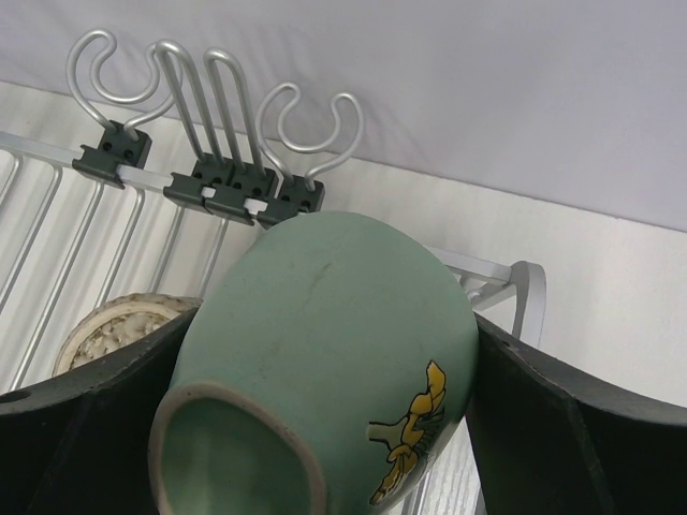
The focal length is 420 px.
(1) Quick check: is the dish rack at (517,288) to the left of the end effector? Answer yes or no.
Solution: no
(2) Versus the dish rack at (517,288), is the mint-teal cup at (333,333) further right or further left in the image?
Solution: left
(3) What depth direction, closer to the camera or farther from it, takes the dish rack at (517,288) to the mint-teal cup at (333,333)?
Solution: closer
